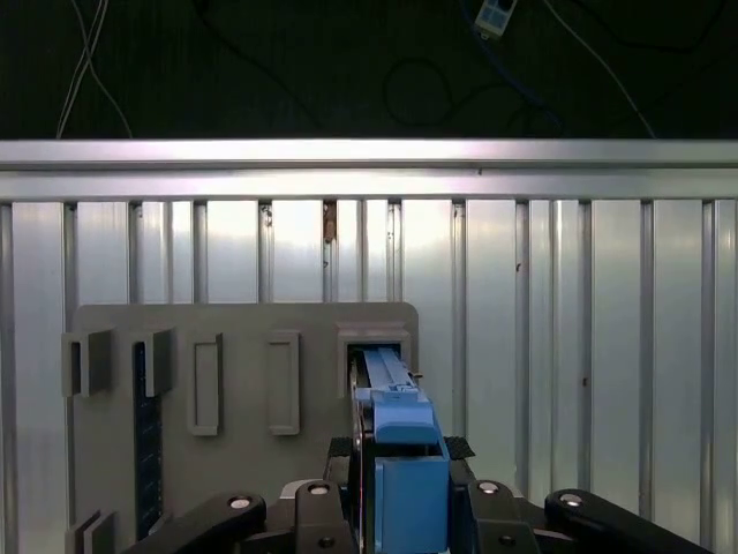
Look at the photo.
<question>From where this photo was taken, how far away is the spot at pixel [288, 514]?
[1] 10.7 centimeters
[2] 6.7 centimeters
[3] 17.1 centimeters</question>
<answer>1</answer>
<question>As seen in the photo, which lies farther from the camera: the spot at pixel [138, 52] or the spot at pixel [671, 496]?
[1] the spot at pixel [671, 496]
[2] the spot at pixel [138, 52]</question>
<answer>2</answer>
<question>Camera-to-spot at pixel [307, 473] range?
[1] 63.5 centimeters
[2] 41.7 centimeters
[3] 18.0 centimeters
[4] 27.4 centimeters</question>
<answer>4</answer>
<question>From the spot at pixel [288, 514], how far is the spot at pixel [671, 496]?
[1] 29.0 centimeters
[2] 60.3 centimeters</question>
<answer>1</answer>
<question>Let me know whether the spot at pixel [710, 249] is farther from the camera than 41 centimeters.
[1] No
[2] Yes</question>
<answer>1</answer>
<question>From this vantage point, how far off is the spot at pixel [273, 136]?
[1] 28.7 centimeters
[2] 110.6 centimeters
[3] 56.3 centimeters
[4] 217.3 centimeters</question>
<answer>2</answer>
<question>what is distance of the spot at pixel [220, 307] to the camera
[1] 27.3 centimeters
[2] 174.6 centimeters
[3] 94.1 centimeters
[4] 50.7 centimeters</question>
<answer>1</answer>
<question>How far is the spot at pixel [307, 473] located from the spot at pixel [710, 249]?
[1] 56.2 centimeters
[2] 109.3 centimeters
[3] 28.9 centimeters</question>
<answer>3</answer>
